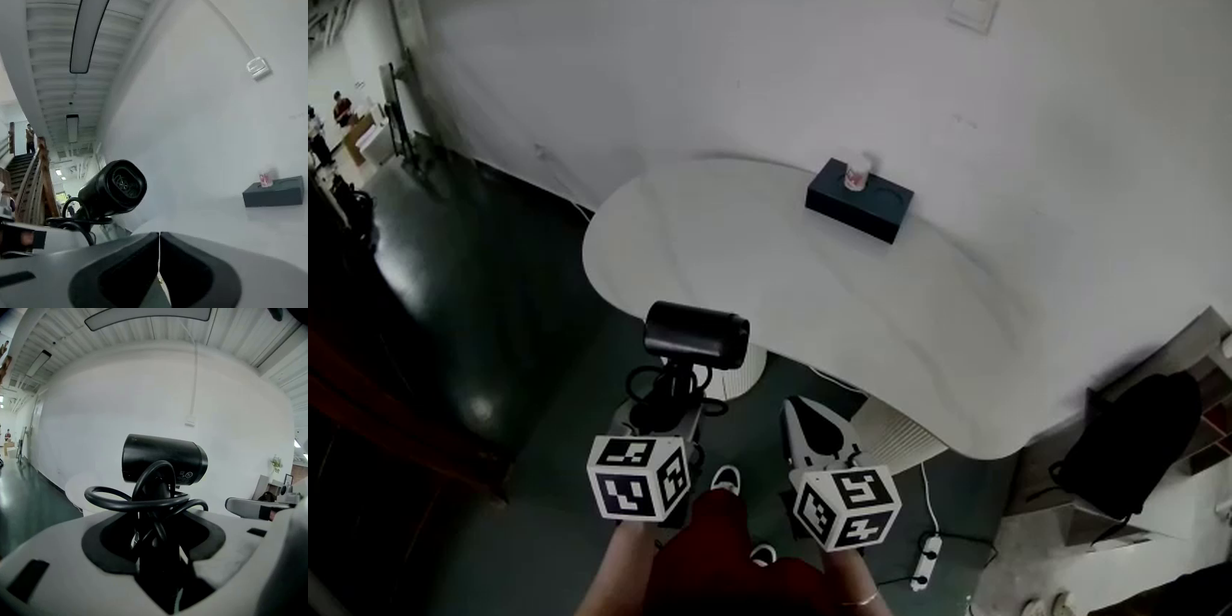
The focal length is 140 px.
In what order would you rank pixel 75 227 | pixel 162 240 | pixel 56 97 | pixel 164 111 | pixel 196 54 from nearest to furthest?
pixel 162 240, pixel 75 227, pixel 196 54, pixel 164 111, pixel 56 97

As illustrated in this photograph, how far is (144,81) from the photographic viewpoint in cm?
125.7

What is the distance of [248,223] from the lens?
1.409 ft

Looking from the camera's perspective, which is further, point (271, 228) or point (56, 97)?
point (56, 97)

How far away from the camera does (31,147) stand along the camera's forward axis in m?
3.716

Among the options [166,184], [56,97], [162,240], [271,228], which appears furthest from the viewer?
[56,97]

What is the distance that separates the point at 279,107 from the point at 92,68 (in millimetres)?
1989

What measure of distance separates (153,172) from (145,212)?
2.055 ft

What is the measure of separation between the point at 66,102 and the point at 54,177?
2465mm

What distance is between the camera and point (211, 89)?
0.733 m

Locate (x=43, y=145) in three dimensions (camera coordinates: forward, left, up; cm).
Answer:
(229.7, 208.3, 17.6)

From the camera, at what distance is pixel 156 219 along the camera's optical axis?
2.617 feet

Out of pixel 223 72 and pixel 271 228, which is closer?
pixel 271 228

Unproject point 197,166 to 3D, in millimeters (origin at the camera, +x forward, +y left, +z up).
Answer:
(906, -290, -80)

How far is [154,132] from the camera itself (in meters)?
1.260

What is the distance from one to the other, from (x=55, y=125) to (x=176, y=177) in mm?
2660

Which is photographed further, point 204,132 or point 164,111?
point 164,111

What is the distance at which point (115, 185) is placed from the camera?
0.575 ft

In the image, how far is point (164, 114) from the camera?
111.1cm

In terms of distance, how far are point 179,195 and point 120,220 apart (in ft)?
6.993

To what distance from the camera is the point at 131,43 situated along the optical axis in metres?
1.355

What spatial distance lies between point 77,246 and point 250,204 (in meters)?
0.636

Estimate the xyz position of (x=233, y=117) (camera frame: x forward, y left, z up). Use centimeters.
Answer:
(65.7, -41.1, 19.0)
